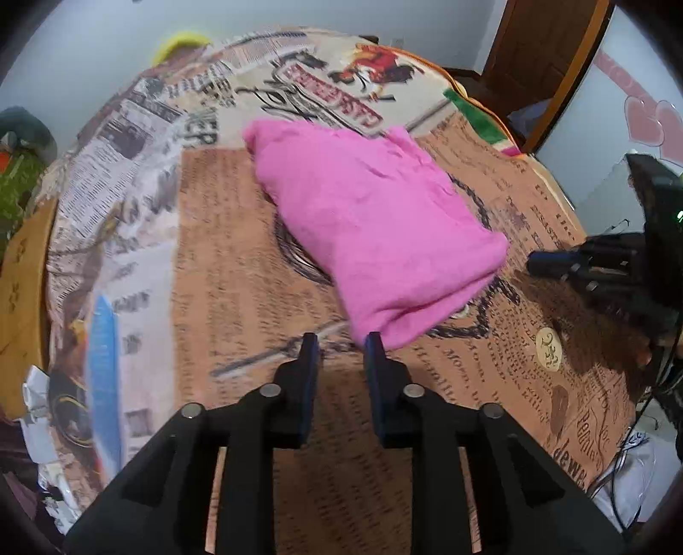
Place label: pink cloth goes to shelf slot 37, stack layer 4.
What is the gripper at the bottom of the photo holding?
Nothing
Estimate depth: the spot at (480, 70). Answer in mm. Digits only.
1480
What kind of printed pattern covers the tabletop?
Newspaper-style print
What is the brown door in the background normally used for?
It is used to open or close off the way into a room.
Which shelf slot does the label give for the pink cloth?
The label gives shelf slot 37.
distance from camera to the spot at (205, 294)? Answer in mm. Digits only.
166
What distance separates the spot at (472, 139) from the camera? Answer in mm. Digits only.
323
For this image, determine the depth of the pink garment at (376, 231). Answer in mm. Digits only.
172
